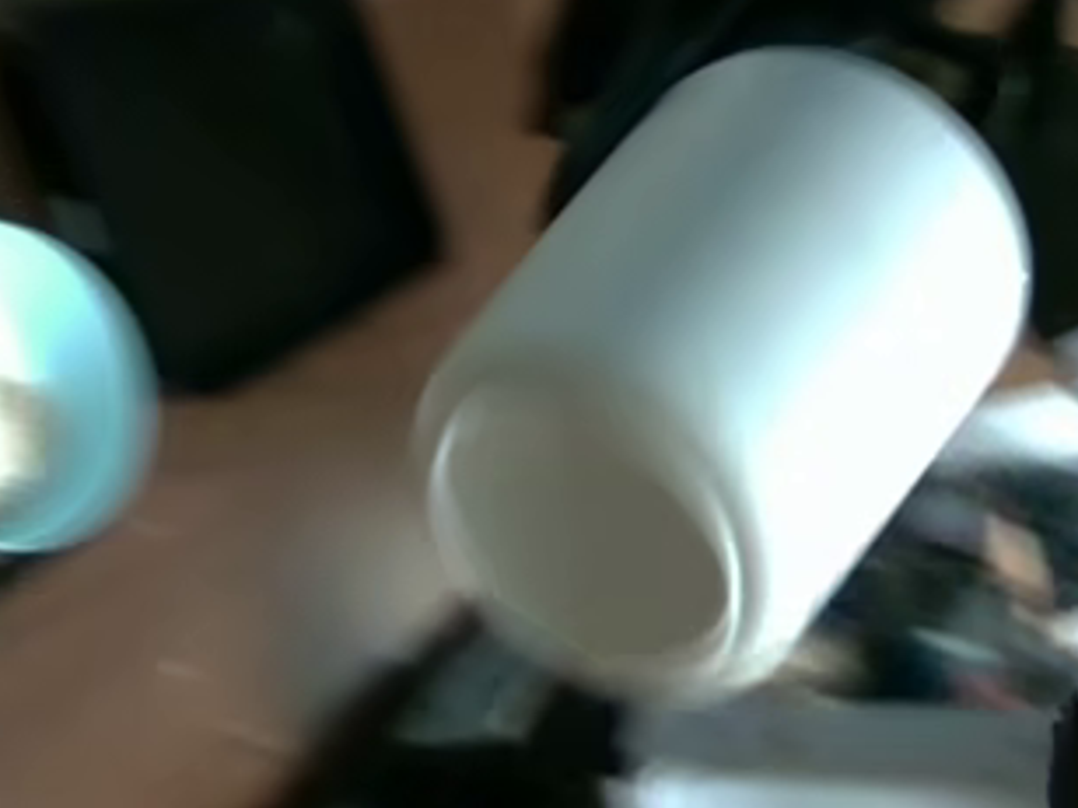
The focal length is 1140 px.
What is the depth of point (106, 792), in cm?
45.9
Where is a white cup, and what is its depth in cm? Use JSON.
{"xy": [708, 386], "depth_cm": 13.4}
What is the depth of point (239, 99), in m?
0.624
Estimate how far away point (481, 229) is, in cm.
83.8
